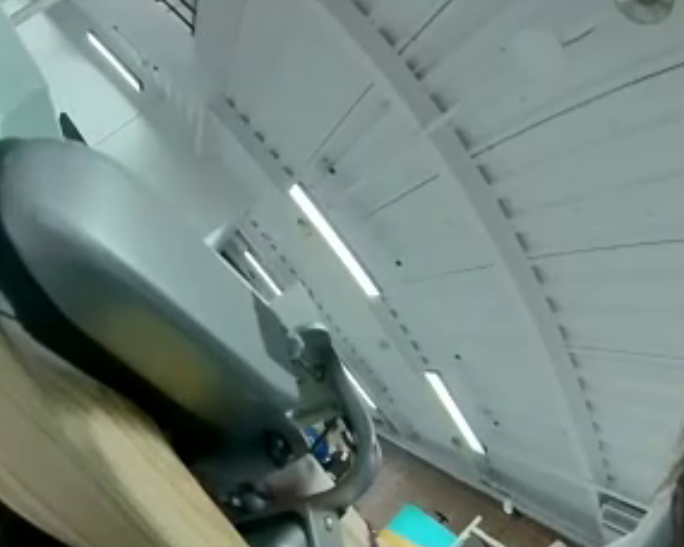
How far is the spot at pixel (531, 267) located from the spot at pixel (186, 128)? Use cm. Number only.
460.5
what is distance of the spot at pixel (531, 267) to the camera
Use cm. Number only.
242.2
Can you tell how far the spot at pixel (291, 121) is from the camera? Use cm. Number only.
346.6
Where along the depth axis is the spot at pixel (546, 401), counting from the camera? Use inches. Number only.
118.6
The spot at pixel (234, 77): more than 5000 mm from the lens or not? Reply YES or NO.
NO
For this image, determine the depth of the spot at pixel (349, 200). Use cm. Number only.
363.7
